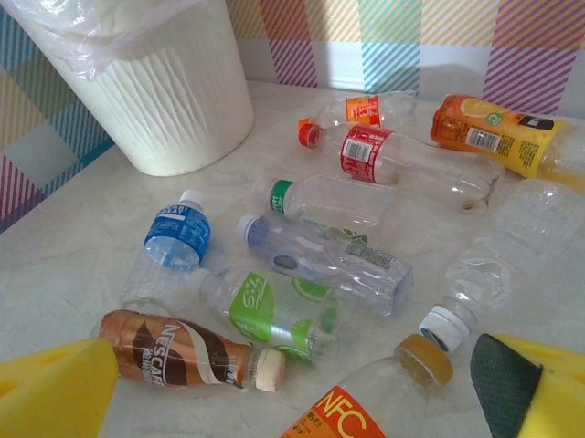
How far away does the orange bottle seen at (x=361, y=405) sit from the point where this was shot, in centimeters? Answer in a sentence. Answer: Looking through the camera, the orange bottle seen at (x=361, y=405) is about 22.8 cm away.
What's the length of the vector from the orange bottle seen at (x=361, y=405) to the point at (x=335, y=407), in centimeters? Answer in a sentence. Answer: The estimated distance from the point at (x=335, y=407) to the orange bottle seen at (x=361, y=405) is 1.7 cm.
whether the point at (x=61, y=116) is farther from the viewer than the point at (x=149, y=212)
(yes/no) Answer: yes
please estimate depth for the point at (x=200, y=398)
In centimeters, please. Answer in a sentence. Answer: The picture puts the point at (x=200, y=398) at a depth of 31.0 cm.
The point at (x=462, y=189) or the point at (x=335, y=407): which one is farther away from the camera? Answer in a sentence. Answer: Of the point at (x=462, y=189) and the point at (x=335, y=407), the more distant from the viewpoint is the point at (x=462, y=189).
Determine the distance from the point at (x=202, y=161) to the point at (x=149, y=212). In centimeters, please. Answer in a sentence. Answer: The direct distance between the point at (x=202, y=161) and the point at (x=149, y=212) works out to 10.5 cm.
